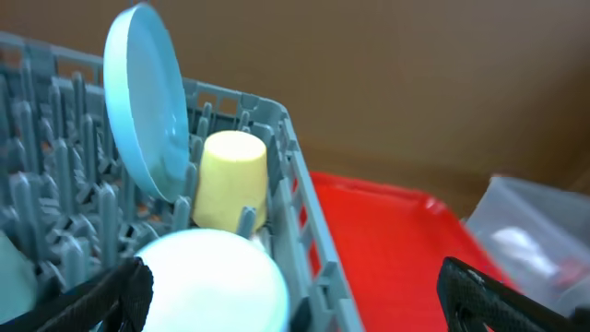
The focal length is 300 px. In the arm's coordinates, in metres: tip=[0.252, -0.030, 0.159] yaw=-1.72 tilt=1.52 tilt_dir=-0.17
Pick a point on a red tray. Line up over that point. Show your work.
Red tray: pixel (396, 230)
Going straight down, the gripper lands: below the image
Error right in the image ≈ 0.210 m
Error up in the image ≈ 0.275 m
Image right, in the arm's axes = (cos(yaw), sin(yaw)) = (cos(-1.72), sin(-1.72)) = (-0.149, -0.989)
Image up, in the arm's axes = (-sin(yaw), cos(yaw)) = (0.989, -0.149)
Move = error right * image right + error up * image up = 0.210 * (-0.149, -0.989) + 0.275 * (0.989, -0.149) = (0.241, -0.249) m
New position = tip + move = (0.252, -0.030) + (0.241, -0.249) = (0.493, -0.279) m
Length of the move = sqrt(0.241^2 + (-0.249)^2) = 0.347 m
Lined up already (within 0.02 m)? 0.347 >= 0.02, so no
